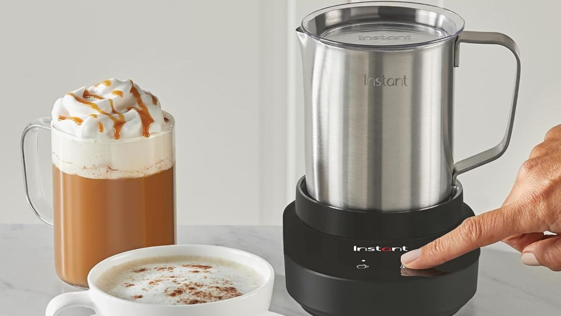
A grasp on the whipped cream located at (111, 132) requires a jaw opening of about 8.1 cm.
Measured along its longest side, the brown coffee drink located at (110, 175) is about 14.2 cm.
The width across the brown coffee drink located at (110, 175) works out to 8.3 cm.
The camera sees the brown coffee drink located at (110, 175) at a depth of 73.8 cm.
